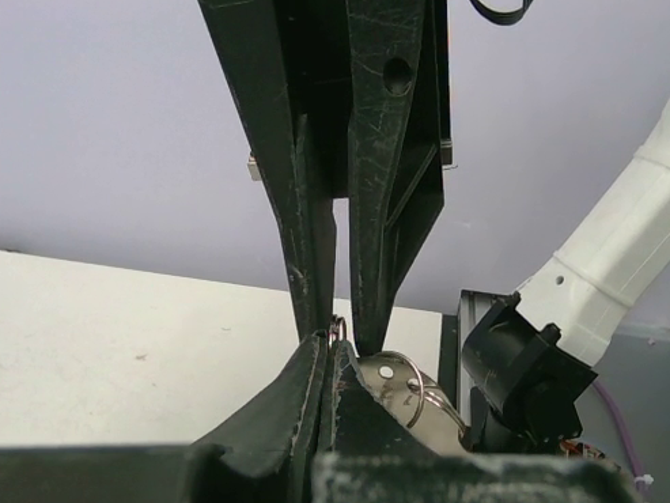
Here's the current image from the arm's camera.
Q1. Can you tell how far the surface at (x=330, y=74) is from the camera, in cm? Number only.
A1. 17

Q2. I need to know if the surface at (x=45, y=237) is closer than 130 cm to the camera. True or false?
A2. True

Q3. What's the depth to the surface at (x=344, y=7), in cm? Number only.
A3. 16

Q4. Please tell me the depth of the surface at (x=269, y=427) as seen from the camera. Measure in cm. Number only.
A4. 8

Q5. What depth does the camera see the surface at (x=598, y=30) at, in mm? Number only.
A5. 578

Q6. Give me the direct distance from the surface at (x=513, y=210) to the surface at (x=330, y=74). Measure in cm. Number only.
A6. 55

